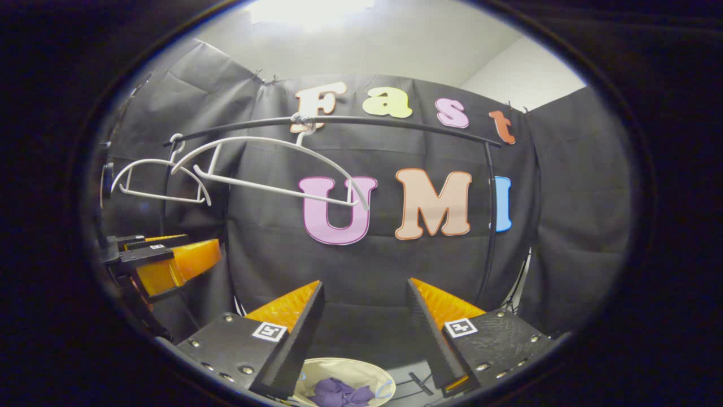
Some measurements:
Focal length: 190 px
Question: what depth is the spot at (403,131) at
Answer: 70.9 cm

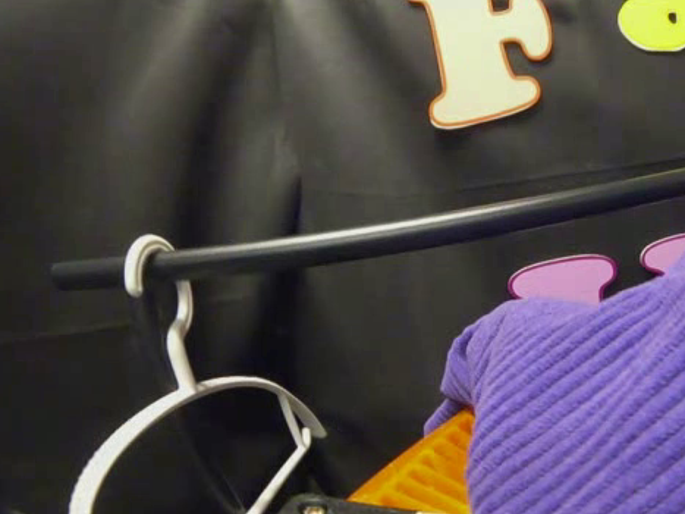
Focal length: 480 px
Question: what depth is the spot at (319,315) at
Answer: 61.9 cm

